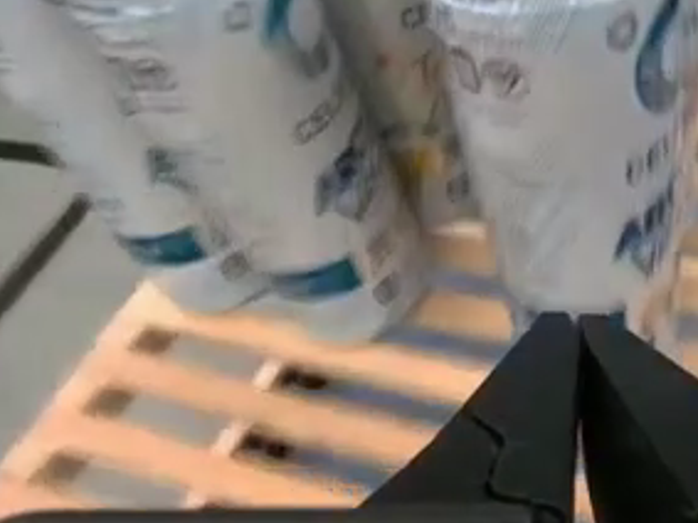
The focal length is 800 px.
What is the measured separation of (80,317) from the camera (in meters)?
1.762

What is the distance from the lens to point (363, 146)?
245 millimetres

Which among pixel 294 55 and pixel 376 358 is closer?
pixel 294 55

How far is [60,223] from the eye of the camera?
198.5cm

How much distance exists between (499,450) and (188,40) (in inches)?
5.92

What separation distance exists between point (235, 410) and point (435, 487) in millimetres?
244

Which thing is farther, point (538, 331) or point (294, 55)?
point (294, 55)

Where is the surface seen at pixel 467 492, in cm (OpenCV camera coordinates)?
(0.9, 1.7, 6.1)

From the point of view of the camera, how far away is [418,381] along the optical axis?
0.281m

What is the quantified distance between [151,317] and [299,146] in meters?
0.138

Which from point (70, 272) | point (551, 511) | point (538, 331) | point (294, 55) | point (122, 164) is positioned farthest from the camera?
point (70, 272)

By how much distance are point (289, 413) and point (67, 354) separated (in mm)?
1510

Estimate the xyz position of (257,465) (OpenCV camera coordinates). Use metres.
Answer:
(-0.030, 0.070, 0.292)

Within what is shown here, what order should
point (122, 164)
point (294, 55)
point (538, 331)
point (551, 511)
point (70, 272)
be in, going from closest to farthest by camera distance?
point (551, 511) → point (538, 331) → point (294, 55) → point (122, 164) → point (70, 272)

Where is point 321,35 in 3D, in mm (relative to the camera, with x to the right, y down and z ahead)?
(-7, -61, 216)

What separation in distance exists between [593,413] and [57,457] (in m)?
0.264

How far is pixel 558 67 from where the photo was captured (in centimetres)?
16.3

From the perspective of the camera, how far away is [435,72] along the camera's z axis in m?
0.264

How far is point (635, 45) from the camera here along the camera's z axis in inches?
6.31

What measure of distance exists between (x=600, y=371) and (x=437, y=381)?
197 millimetres

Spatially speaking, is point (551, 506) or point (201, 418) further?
point (201, 418)

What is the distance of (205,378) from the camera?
1.018 feet

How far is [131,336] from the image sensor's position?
332 millimetres
